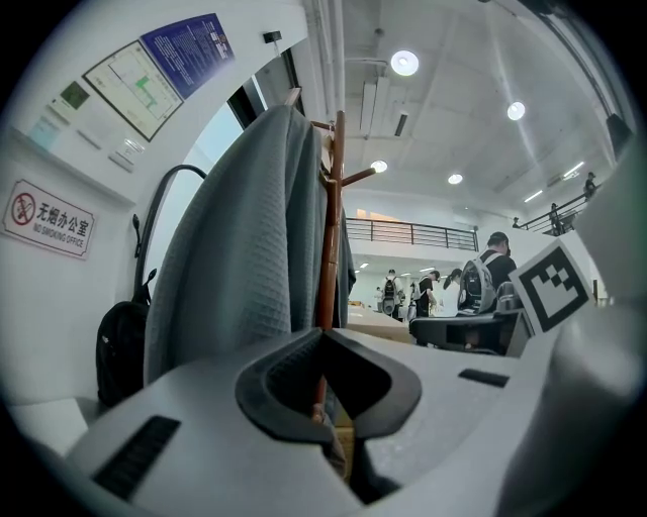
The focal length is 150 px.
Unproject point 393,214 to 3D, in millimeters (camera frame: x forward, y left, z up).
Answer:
(5155, -2617, 1479)

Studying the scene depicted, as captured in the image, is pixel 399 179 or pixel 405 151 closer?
pixel 405 151

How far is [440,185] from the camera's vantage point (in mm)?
4520

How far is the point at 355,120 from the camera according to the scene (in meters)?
3.07

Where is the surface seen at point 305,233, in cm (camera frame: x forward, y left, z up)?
(16.8, 1.8, 2.4)

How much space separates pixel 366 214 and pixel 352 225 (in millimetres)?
687

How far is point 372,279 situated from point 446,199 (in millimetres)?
4442

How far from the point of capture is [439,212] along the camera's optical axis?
4863mm

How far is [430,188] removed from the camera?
188.09 inches

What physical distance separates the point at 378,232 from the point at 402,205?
1.48 m

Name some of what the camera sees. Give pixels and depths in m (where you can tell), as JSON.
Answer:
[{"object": "pole", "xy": [329, 252], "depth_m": 0.298}, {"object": "cardigan", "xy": [243, 252]}]

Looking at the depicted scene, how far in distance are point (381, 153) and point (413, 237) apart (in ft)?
9.94

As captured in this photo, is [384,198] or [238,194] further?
[384,198]

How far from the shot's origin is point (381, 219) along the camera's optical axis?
521.5cm

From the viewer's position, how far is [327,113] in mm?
2630

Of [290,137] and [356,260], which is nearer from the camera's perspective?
[290,137]

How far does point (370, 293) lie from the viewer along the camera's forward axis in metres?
5.26

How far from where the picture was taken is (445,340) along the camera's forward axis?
118 millimetres
